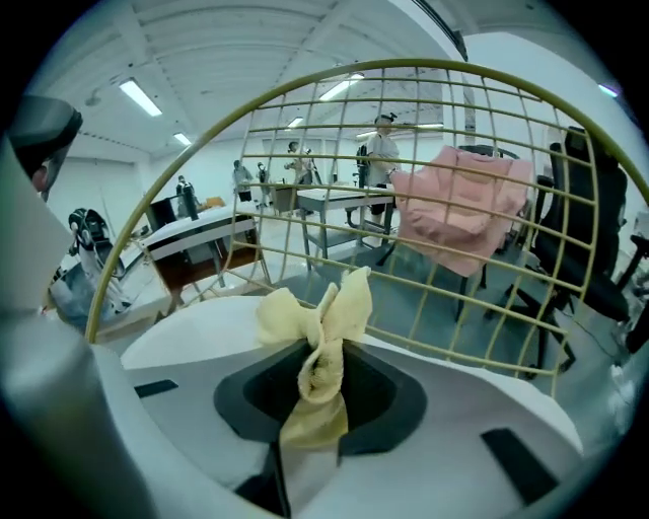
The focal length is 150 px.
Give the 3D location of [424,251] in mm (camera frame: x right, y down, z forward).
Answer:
(494, -52, 682)

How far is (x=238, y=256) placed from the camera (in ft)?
3.259

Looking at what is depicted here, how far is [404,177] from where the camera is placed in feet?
2.322

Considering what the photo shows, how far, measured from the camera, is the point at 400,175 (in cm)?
70.7

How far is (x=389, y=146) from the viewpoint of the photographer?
1.559 meters

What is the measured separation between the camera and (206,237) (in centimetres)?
63.0

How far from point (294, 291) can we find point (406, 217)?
0.733 m

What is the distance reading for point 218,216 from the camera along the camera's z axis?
621 mm

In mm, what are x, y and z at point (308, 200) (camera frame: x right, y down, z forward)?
(-113, -425, 994)

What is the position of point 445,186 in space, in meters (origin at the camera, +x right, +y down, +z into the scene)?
(0.792, -0.504, 0.787)

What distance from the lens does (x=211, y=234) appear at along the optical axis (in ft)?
2.097

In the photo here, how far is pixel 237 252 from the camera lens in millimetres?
1034

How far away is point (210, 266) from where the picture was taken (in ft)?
3.013
